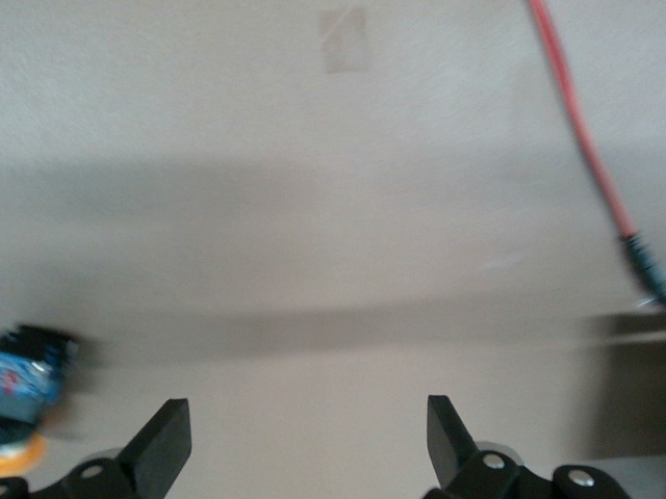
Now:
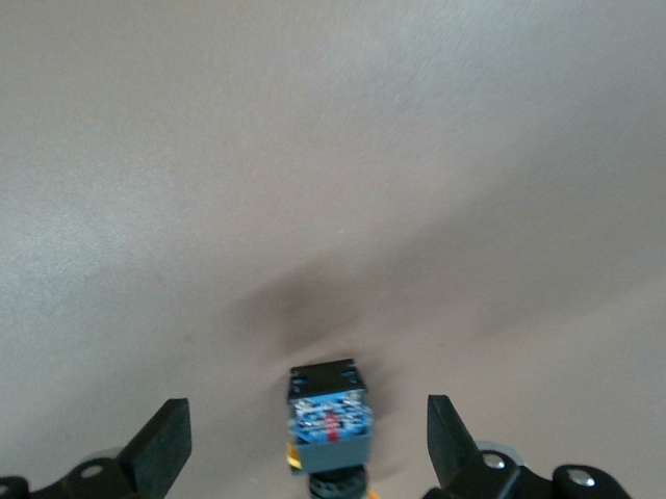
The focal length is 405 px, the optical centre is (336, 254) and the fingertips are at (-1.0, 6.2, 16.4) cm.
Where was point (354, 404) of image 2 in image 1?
[34, 374]
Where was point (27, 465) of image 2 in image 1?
out of view
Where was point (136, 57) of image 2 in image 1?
out of view
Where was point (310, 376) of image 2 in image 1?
[21, 338]
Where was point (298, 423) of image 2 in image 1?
out of view
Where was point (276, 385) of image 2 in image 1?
out of view
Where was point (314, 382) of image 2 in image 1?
[18, 343]
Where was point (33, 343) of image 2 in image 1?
out of view
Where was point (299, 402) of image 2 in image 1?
out of view
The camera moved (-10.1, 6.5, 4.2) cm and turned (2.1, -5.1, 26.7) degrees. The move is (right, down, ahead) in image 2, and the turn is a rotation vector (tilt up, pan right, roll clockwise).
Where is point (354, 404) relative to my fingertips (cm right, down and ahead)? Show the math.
In image 1: (34, 374)
Lens distortion: small
With the camera's turn undone = (34, 374) rotated by (-2.1, 5.1, -26.7) degrees = (165, 494)
Parallax in x = 165 - 354 = -189 px
Pixels from centre = 165 - 336 = -171 px
Depth = (focal length * move right - pixels from centre * move ahead) / parallax = (405 * (-10.1) - (-171) * 4.2) / (-189) = (-4090.5 - (-718.2)) / (-189) = -3372.3 / (-189) = 17.8 cm
Right of the camera = (x - centre x) * depth / focal length = (354 - 336) * 17.8 / 405 = 0.8 cm
Down from the camera = (y - centre y) * depth / focal length = (404 - 254) * 17.8 / 405 = 6.6 cm
Offset = (right, down, depth) - fingertips = (0.8, 6.6, 17.8) - (-1.0, 6.2, 16.4) = (1.8, 0.4, 1.4) cm
Between the fingers? maybe
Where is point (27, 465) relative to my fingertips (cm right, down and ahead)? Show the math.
In image 1: out of view, so can't triangulate
Depth ~ 19.1 cm
Right of the camera ~ -14.7 cm
Down from the camera ~ 10.1 cm
Offset = (right, down, depth) - fingertips = (-14.7, 10.1, 19.1) - (-1.0, 6.2, 16.4) = (-13.7, 3.9, 2.7) cm
Between the fingers? no
